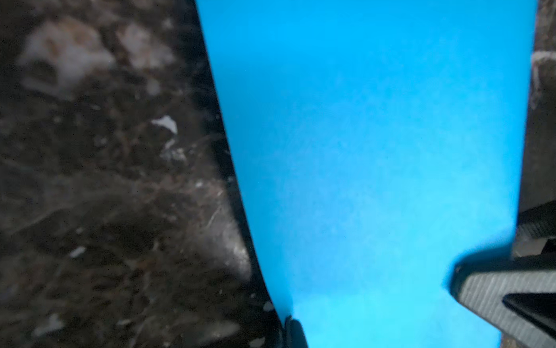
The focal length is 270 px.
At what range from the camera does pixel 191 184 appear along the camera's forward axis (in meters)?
0.072

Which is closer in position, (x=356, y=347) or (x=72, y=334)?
(x=72, y=334)

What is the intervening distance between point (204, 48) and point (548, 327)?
0.458 feet

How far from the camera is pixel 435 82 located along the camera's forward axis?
84 millimetres

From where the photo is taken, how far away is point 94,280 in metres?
0.067

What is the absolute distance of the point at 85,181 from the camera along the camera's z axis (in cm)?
6.2

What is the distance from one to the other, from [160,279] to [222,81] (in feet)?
0.173

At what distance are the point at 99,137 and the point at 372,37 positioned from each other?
7.3 centimetres

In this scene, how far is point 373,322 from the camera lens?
10.0cm

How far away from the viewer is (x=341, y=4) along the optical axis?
7.0 cm

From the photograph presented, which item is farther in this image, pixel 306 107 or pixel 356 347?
pixel 356 347

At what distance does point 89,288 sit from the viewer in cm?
6.7

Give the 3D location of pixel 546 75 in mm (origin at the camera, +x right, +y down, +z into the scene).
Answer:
(138, -47, 137)

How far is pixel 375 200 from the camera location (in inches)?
3.45

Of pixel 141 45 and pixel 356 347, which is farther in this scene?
pixel 356 347

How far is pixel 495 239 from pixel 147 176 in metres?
0.129

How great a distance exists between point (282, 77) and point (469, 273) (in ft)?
0.314

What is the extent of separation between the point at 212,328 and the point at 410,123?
3.43 inches

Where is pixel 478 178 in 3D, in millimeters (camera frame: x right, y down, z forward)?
(74, 2, 98)

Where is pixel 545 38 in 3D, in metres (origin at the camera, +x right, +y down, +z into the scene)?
(0.130, -0.062, 0.130)

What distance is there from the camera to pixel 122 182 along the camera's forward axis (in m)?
0.065
